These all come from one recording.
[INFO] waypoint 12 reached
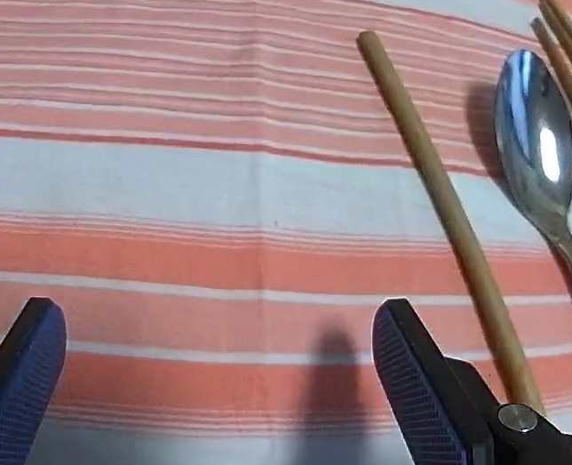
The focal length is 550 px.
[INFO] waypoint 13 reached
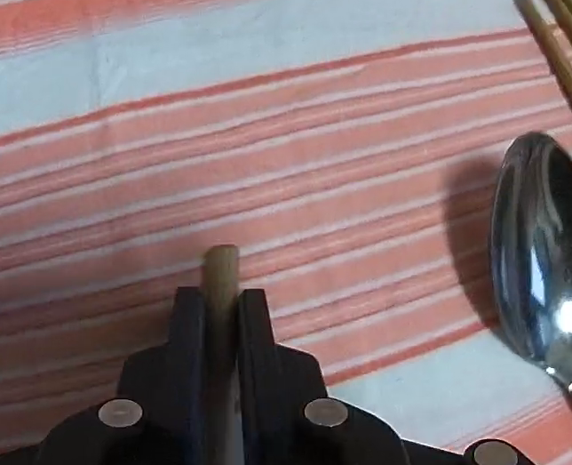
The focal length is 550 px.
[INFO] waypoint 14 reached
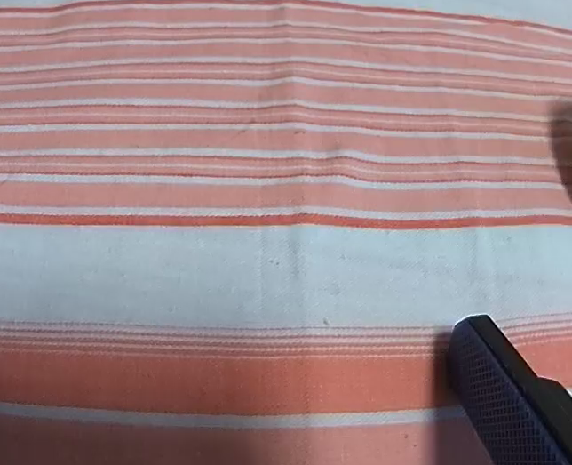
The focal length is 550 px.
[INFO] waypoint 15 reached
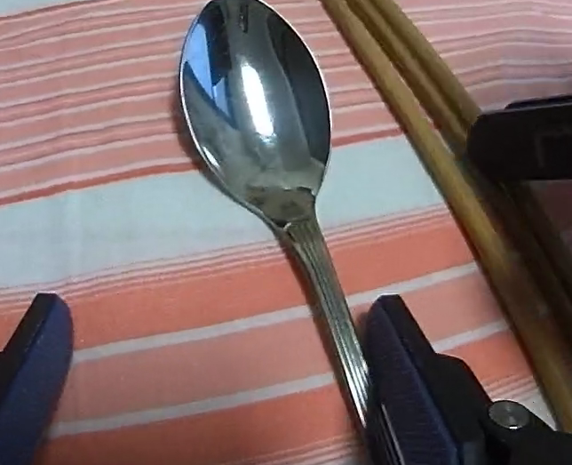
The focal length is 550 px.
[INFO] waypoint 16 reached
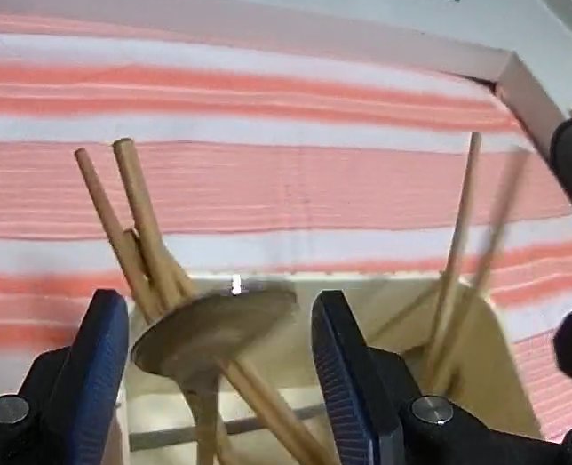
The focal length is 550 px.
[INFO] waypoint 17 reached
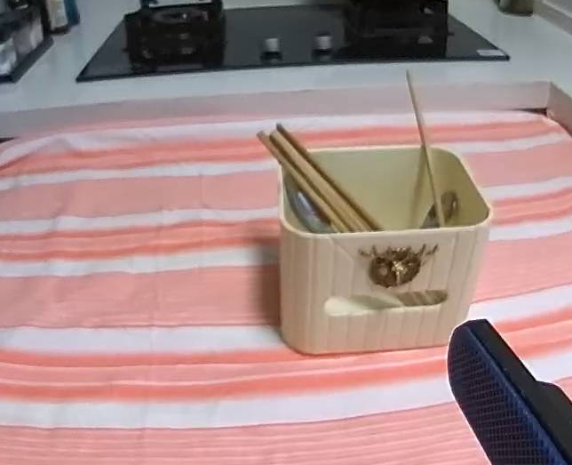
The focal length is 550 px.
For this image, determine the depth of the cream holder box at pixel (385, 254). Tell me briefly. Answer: 39 cm.
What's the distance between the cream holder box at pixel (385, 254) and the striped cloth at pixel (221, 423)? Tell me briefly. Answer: Best guess: 17 cm.
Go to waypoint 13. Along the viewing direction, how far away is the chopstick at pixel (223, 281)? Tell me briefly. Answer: I'd say 13 cm.
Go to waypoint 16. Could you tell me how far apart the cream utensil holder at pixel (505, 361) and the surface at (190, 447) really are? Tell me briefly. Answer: Roughly 16 cm in a straight line.
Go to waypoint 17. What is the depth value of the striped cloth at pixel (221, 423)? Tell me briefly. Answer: Its depth is about 39 cm.
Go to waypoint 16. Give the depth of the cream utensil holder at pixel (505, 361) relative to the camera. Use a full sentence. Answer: The cream utensil holder at pixel (505, 361) sits about 22 cm away.
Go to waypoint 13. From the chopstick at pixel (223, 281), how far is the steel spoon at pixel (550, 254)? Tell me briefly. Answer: Straight line: 8 cm.
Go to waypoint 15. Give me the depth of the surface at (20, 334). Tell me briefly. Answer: It's about 9 cm away.
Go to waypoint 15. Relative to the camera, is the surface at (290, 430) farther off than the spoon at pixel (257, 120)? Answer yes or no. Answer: no
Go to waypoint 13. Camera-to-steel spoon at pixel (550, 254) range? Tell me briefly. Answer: It's roughly 12 cm from the lens.
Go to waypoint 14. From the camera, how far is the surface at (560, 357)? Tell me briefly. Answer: Maybe 12 cm.
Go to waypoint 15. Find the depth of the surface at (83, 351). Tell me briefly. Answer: It's roughly 12 cm from the lens.
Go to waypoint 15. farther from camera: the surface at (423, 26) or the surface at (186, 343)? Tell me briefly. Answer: My answer is the surface at (423, 26).
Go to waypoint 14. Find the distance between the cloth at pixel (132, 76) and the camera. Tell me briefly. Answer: I'd estimate 14 cm.
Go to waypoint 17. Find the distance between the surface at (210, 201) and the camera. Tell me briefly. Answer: About 64 cm.
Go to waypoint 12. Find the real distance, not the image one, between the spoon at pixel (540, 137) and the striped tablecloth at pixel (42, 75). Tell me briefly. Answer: They're about 17 cm apart.
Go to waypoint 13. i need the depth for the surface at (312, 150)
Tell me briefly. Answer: I'd estimate 14 cm.
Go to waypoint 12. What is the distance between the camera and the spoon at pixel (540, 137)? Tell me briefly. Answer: 17 cm, roughly.
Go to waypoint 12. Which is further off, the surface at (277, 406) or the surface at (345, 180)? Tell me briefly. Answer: The surface at (345, 180) is the more distant one.
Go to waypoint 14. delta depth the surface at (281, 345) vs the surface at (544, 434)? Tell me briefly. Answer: My estimate is 4 cm.
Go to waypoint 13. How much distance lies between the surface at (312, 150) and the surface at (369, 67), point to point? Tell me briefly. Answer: Roughly 3 cm in a straight line.
